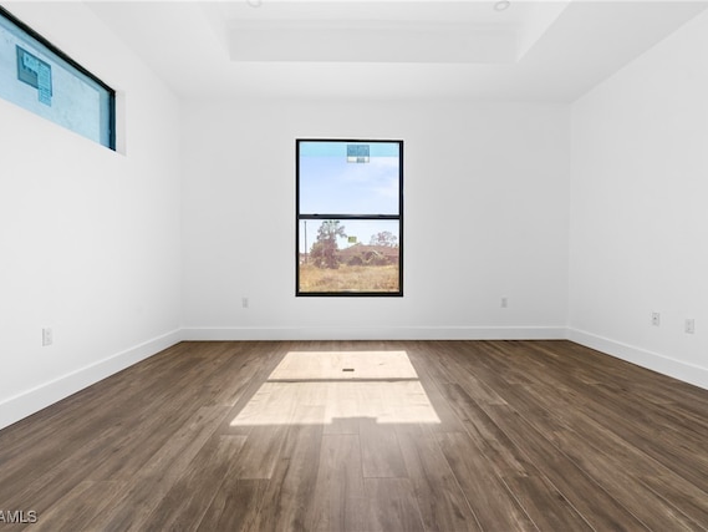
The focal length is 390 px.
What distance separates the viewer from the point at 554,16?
304 cm

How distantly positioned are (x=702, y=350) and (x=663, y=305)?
0.48 m

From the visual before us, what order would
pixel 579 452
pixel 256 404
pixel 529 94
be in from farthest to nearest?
1. pixel 529 94
2. pixel 256 404
3. pixel 579 452

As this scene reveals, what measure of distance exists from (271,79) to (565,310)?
4257 mm

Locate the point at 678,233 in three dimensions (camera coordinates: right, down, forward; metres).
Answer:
(2.64, -0.26, 3.18)

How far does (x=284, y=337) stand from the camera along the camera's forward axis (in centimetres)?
457

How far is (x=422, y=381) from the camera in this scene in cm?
301

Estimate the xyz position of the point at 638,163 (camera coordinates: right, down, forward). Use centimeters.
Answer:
(263, -94, 362)

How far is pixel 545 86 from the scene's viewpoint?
165 inches

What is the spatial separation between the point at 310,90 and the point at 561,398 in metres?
3.77

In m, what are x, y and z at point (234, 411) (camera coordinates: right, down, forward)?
(-0.74, 0.90, 2.38)

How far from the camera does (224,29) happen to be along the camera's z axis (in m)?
3.47

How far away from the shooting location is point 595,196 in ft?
13.9

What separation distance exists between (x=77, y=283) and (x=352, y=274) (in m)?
2.78

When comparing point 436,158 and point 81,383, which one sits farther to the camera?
point 436,158

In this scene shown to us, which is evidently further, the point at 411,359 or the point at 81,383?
the point at 411,359

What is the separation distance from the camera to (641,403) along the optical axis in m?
2.56

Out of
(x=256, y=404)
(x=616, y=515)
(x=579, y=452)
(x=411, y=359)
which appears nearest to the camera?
(x=616, y=515)

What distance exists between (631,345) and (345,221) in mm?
3172

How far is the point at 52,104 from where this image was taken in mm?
2628

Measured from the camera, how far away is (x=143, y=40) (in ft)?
10.8

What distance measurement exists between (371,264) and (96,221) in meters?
2.83

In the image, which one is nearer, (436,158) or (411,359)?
(411,359)
